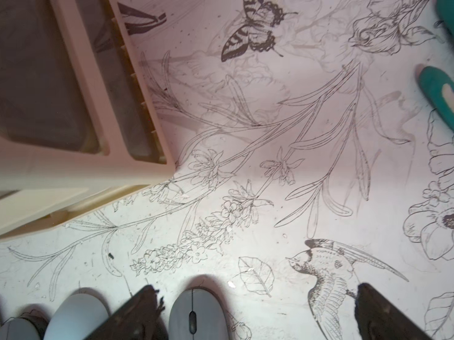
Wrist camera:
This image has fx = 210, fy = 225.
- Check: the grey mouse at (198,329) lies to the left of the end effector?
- Yes.
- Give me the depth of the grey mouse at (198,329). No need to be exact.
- The depth is 20 cm.
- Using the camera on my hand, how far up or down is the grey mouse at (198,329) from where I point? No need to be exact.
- That's 12 cm down, gripper frame.
